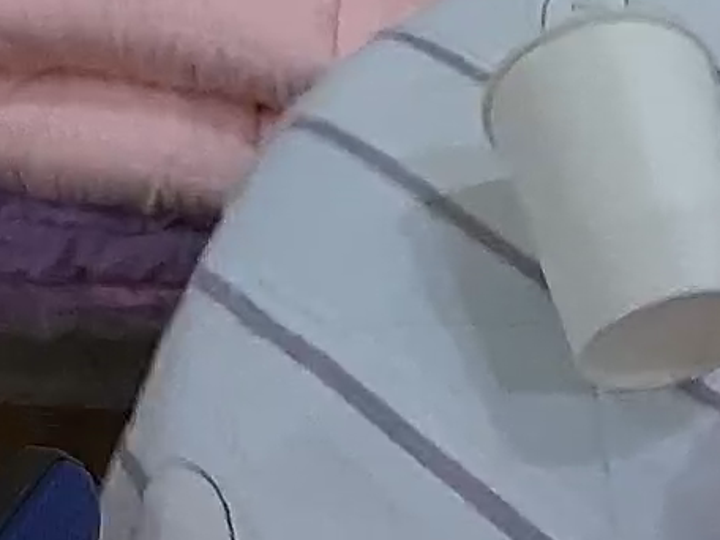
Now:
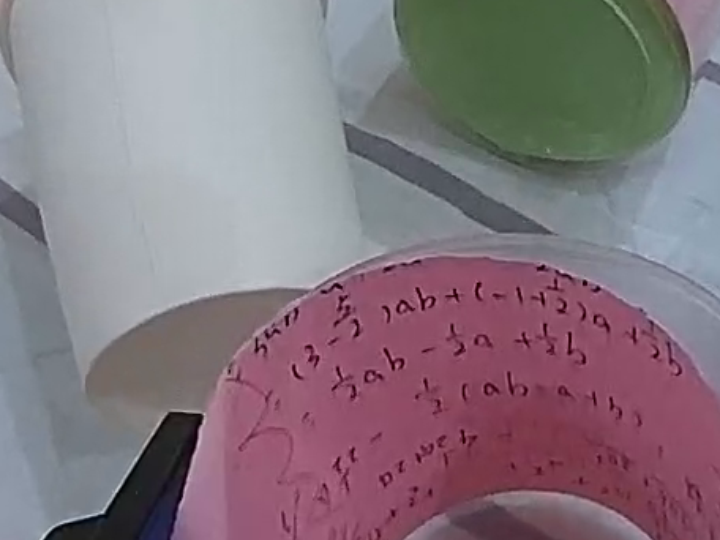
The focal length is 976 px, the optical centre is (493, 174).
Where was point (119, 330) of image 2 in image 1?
[645, 302]
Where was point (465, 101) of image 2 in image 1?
out of view
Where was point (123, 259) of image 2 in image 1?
[647, 258]
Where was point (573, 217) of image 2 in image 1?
out of view
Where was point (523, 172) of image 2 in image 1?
out of view
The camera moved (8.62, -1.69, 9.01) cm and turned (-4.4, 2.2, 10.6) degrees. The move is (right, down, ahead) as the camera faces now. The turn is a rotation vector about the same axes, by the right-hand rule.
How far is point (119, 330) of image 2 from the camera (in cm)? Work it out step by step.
Match in image 1: (645, 302)
Lens distortion: too large to triangulate
Depth ≈ 13.8 cm
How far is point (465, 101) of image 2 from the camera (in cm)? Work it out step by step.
Match in image 1: out of view, so can't triangulate
Depth ≈ 21.5 cm
